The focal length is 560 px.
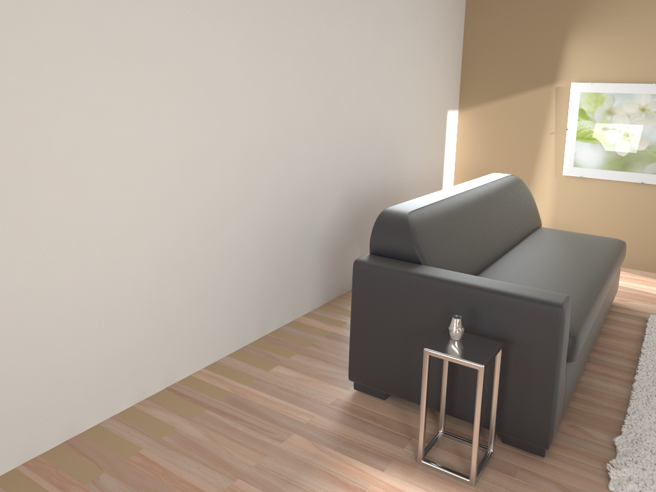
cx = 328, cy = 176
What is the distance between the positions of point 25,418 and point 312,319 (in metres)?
1.76

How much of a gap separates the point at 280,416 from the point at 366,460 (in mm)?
452

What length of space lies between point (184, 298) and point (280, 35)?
1474 mm

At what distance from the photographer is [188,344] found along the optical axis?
2.74m

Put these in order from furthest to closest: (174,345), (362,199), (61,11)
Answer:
(362,199)
(174,345)
(61,11)

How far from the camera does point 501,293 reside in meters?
2.21

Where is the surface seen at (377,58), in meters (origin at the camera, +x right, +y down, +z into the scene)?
(0.35, -0.84, 4.03)

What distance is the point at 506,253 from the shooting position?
340 centimetres

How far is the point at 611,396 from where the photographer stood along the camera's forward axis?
8.90ft

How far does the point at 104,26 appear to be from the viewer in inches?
85.6

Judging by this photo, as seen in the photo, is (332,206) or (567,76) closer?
(332,206)

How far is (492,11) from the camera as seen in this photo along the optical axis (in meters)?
5.23

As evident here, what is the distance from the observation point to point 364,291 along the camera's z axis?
2547 millimetres

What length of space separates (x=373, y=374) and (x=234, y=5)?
1.87 meters

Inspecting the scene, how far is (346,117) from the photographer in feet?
12.3

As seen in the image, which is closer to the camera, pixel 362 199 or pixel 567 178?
pixel 362 199

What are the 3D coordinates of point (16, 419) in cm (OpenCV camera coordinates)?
(-113, 88, 205)

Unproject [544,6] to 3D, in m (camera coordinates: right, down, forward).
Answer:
(1.92, -1.50, 4.98)

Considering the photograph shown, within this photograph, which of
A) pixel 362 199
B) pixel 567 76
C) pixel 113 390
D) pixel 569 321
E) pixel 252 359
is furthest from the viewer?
pixel 567 76

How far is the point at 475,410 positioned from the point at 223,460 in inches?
38.0

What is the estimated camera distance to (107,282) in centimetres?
232

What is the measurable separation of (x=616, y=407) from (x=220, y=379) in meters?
1.87

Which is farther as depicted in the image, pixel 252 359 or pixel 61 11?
pixel 252 359
